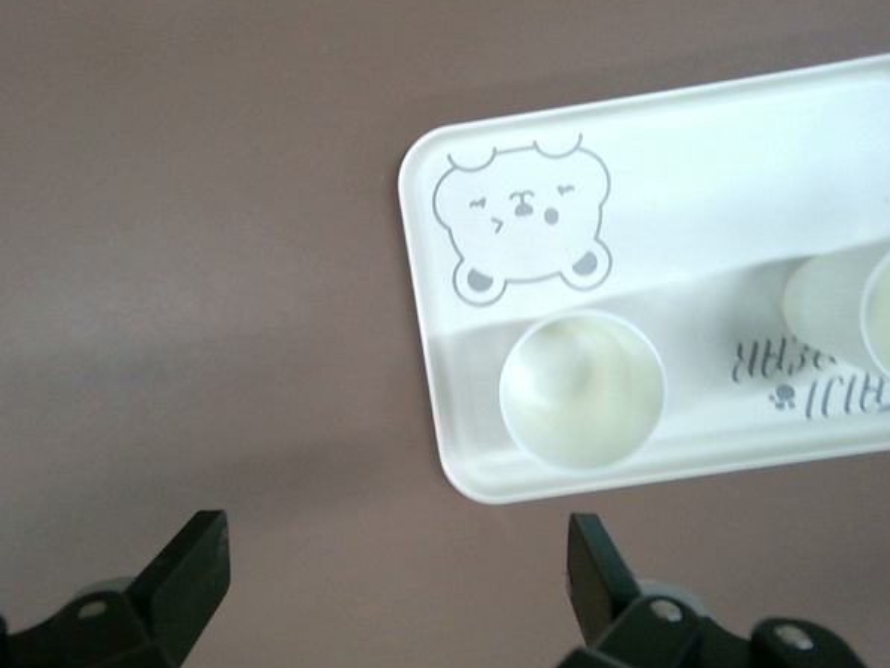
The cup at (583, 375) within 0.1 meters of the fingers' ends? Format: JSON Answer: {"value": false}
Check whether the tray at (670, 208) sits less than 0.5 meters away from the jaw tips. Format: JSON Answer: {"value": true}
